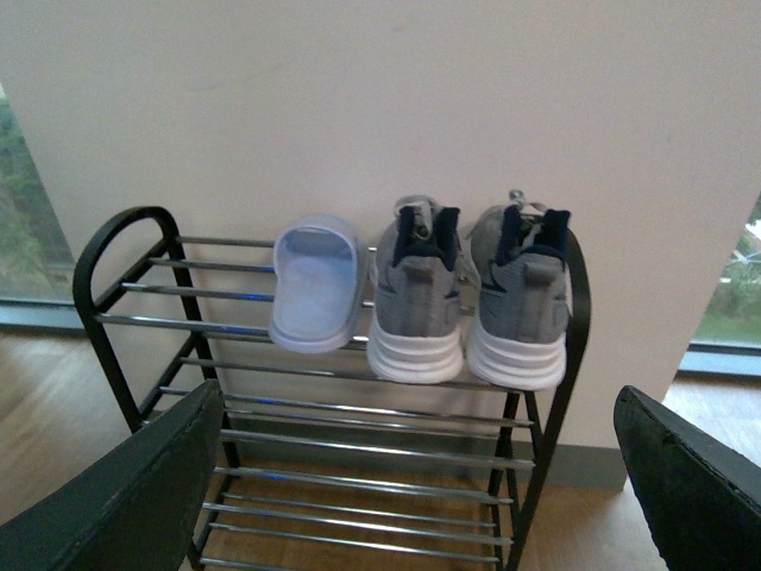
the thick white sole at (402, 359) observed depth (m): 0.377
